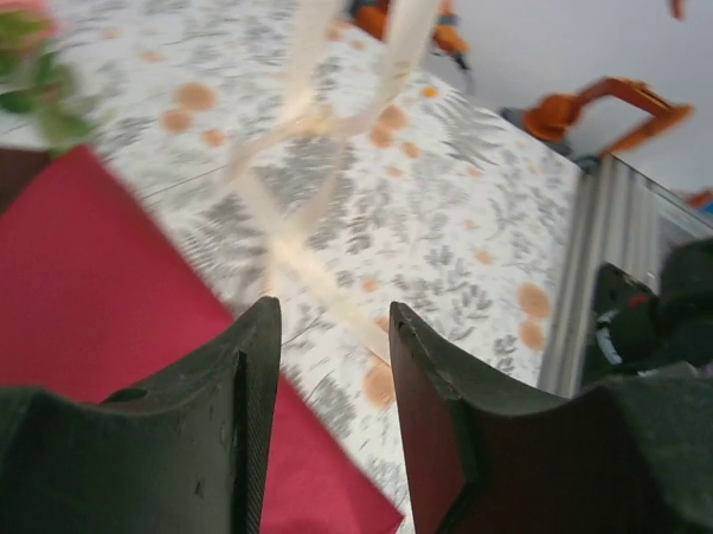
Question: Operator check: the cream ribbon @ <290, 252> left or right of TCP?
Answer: left

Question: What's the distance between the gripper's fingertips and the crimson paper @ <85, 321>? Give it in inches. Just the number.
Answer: 8.4

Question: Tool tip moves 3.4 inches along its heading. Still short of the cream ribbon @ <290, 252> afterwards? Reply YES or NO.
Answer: YES

